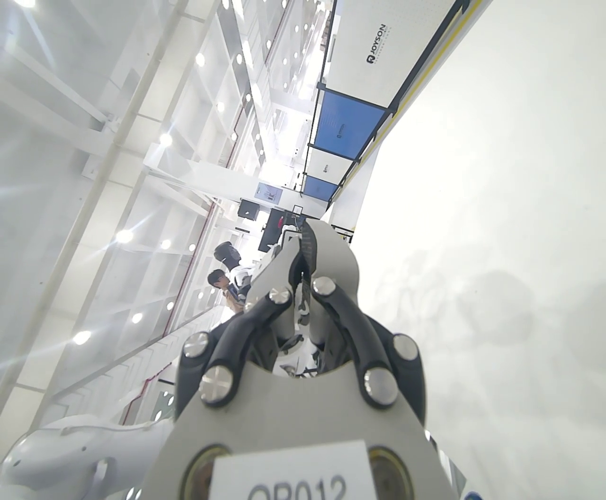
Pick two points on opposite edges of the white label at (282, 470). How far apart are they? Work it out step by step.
Actual span: about 3.6 cm
Endpoints: (213, 470), (370, 470)
Span in the image = 370 - 213 = 157 px
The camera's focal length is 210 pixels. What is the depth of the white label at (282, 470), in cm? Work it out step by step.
Distance from the camera = focal length * actual span / span in the image = 210 * 3.6 / 157 = 4.8 cm
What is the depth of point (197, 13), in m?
3.279
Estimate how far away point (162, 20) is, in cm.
315.6
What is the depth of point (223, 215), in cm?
507.5
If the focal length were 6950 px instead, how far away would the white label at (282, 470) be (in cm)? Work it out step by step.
Distance from the camera = focal length * actual span / span in the image = 6950 * 3.6 / 157 = 159.4 cm
